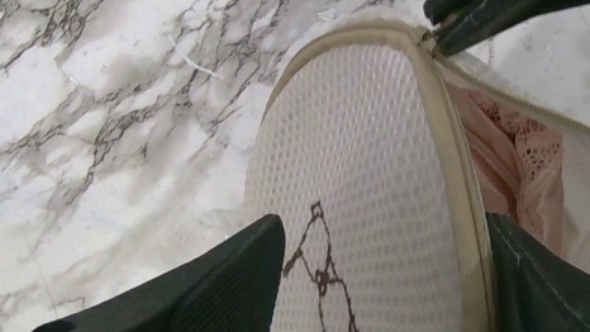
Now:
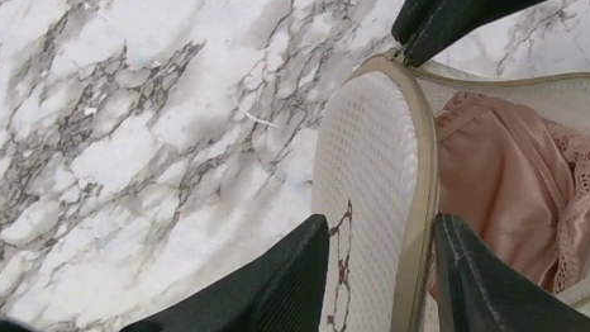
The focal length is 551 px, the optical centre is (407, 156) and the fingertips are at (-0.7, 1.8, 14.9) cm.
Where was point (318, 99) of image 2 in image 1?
[274, 49]
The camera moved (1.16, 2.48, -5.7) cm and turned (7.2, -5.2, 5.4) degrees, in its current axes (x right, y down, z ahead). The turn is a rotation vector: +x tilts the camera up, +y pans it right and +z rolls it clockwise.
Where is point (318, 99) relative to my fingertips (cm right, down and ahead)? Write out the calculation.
Same point in image 1: (274, 49)
Lens distortion: small
With the camera's turn undone = (274, 49) rotated by (-7.2, 5.2, -5.4) degrees = (322, 131)
Parallax in y = 131 - 99 = 32 px
Pixels from centre = 131 - 156 = -25 px
Depth = (focal length * move down - pixels from centre * move ahead) / parallax = (551 * 2.48 - (-25) * (-5.7)) / 32 = (1366.48 - 142.5) / 32 = 1223.98 / 32 = 38.2 cm
Right of the camera = (x - centre x) * depth / focal length = (318 - 407) * 38.2 / 551 = -6.2 cm
Down from the camera = (y - centre y) * depth / focal length = (99 - 156) * 38.2 / 551 = -4.0 cm
Offset = (right, down, depth) - fingertips = (-6.2, -4.0, 38.2) - (-0.7, 1.8, 14.9) = (-5.5, -5.8, 23.3) cm
Between the fingers? no
